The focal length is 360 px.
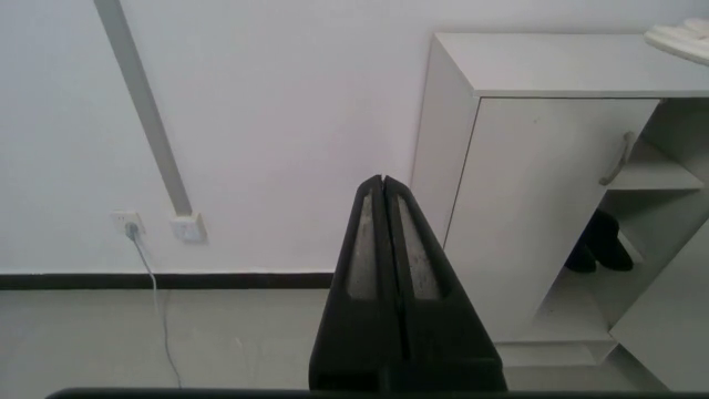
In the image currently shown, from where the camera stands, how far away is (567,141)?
18.77 inches

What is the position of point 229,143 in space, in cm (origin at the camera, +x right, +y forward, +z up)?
(-26.2, 76.2, 12.8)

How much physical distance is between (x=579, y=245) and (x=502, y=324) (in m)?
0.236

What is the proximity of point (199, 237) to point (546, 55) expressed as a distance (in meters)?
0.822

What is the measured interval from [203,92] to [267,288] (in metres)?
0.589

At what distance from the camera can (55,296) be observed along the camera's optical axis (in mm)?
1031

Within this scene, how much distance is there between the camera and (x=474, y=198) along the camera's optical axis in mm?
525

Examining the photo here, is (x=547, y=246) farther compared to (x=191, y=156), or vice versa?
(x=191, y=156)

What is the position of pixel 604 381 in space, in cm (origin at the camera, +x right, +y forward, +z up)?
(62.4, 89.7, -44.2)

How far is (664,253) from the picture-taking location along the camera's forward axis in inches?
27.96

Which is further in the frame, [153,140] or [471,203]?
[153,140]

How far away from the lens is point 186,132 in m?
0.743

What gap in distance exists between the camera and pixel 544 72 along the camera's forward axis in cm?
47.1

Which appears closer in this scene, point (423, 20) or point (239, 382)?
point (423, 20)

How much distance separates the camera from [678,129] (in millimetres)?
681

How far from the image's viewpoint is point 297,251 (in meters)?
0.980

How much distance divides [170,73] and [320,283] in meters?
0.654
